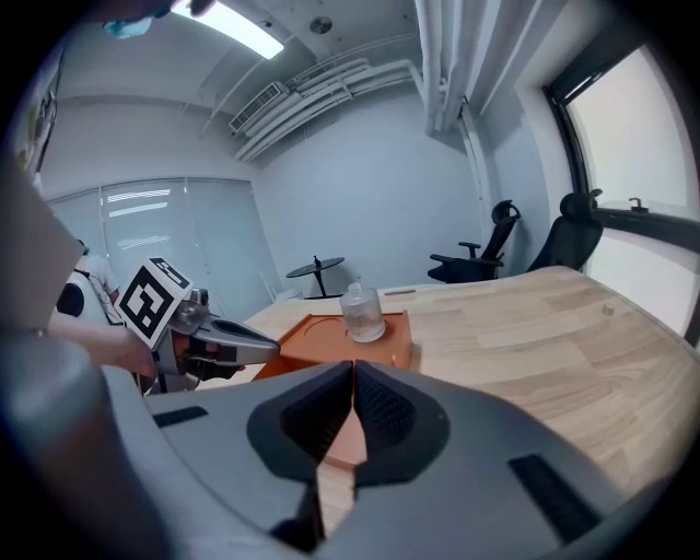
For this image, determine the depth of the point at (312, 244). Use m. I'd estimate 2.380 metres.
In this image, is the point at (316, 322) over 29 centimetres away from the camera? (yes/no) yes
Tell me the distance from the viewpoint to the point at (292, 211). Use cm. Depth: 230.9 centimetres.
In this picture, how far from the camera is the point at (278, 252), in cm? About 258.4 centimetres from the camera.
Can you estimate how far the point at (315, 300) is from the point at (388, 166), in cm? They're about 184.1 centimetres apart.
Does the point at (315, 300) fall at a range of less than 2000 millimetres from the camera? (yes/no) yes
